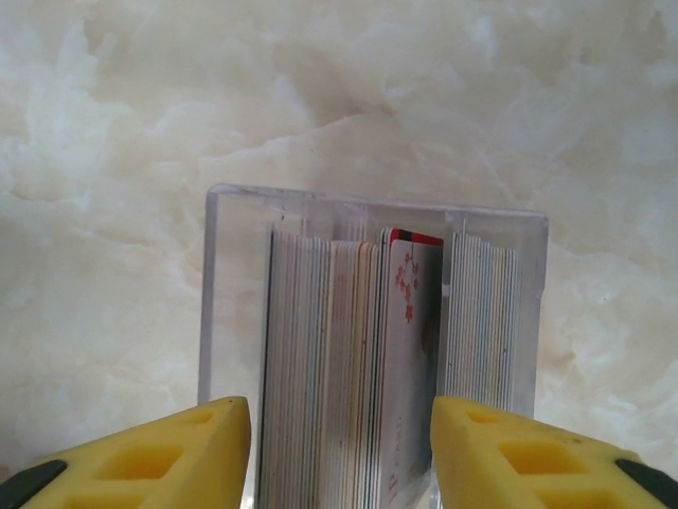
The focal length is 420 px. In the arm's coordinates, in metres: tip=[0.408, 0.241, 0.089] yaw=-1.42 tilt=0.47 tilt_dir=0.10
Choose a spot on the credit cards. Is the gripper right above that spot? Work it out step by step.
Credit cards: pixel (318, 350)
Where the gripper would land: (341, 415)
Gap right in the image: about -0.006 m
Gap up in the image: about 0.014 m
Image right, in the arm's axes = (cos(yaw), sin(yaw)) = (cos(-1.42), sin(-1.42)) = (0.150, -0.989)
Image up, in the arm's axes = (-sin(yaw), cos(yaw)) = (0.989, 0.150)
Move = gap right * image right + gap up * image up = -0.006 * (0.150, -0.989) + 0.014 * (0.989, 0.150) = (0.013, 0.008) m
New position = tip + move = (0.408, 0.241) + (0.013, 0.008) = (0.421, 0.249) m
Distance to move = sqrt(0.013^2 + 0.008^2) = 0.015 m
Lined up (within 0.02 m)? 0.015 < 0.02, so yes
